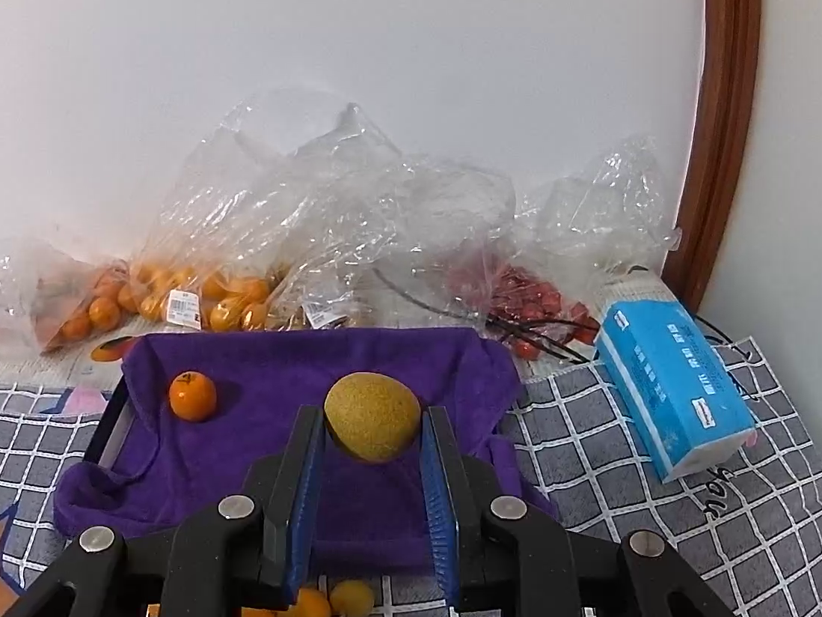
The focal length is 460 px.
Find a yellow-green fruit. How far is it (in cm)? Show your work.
Location: (373, 416)
Edges: (338, 380), (405, 448)
Size in pixels = sqrt((405 - 338)^2 + (448 - 380)^2) = 95 px
Real size ≈ 2.5 cm
Distance = focal length * real size / size in pixels = 460 * 2.5 / 95 = 12.1 cm
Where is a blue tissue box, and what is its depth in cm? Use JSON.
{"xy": [689, 413], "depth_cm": 27.3}
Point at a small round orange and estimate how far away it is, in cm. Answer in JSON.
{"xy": [191, 393], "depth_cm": 36.0}
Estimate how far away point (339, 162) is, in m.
0.444
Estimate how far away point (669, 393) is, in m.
0.291
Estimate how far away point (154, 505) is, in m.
0.305
